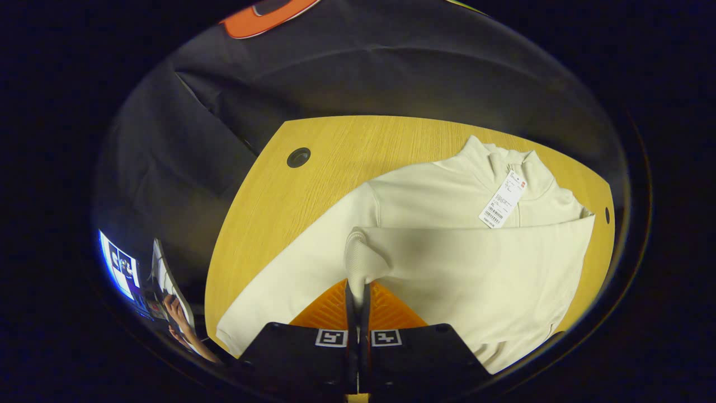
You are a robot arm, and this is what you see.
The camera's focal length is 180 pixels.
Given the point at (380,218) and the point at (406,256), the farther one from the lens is the point at (380,218).
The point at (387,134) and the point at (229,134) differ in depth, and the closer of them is the point at (387,134).
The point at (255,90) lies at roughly 14.2 inches from the camera.
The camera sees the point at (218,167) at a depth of 20.0 inches.
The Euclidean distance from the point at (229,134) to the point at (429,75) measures 26.5 inches.
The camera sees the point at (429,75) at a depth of 9.5 inches.
